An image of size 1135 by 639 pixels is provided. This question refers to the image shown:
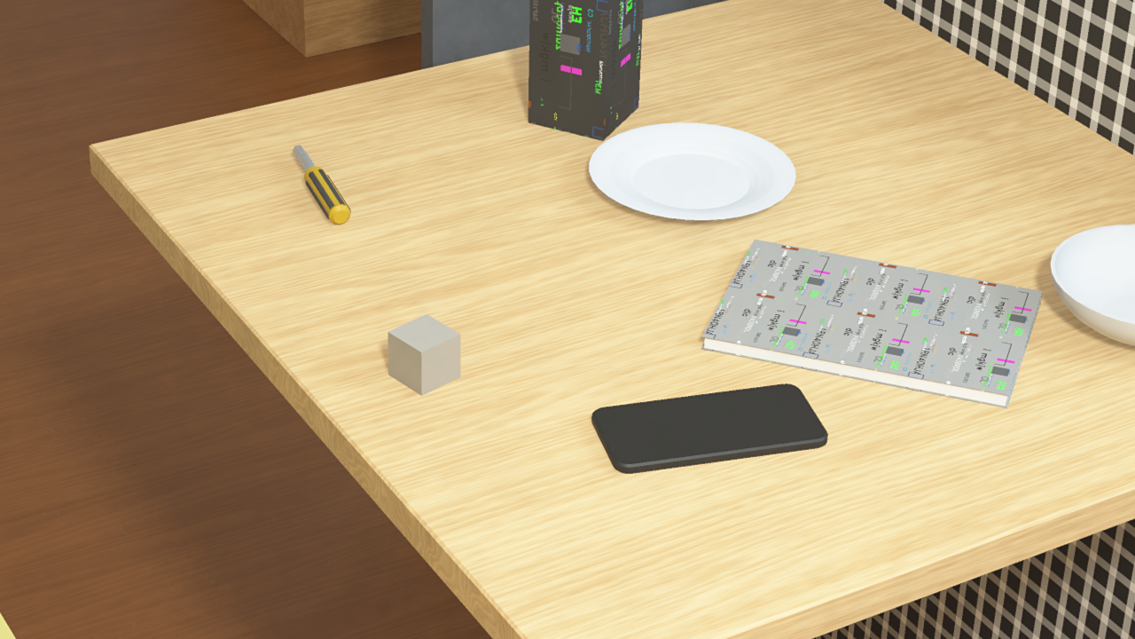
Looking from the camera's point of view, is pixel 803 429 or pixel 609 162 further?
pixel 609 162

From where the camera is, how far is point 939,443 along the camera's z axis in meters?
1.66

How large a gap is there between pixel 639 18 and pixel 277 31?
243.3 cm

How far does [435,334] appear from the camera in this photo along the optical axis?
1.69 meters

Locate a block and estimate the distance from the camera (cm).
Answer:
[424,354], 167.7 cm

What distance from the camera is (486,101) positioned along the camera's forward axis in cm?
208.8

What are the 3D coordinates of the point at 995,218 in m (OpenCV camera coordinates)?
(0.342, -0.080, 1.931)

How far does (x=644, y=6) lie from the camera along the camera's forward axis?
332.9 centimetres

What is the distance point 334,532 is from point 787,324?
144.1 cm

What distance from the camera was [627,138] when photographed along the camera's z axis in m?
2.01

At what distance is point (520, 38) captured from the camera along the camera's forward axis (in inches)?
127.80

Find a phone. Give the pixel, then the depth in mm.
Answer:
(708,428), 1652 mm

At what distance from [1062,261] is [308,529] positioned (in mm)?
1504

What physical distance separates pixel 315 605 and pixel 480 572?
4.877 ft

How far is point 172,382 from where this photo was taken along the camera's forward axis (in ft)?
11.13

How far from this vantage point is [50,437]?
3269 mm

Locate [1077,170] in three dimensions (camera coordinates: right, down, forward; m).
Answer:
(0.423, -0.123, 2.004)

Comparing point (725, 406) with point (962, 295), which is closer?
point (725, 406)

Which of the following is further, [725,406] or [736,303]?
[736,303]
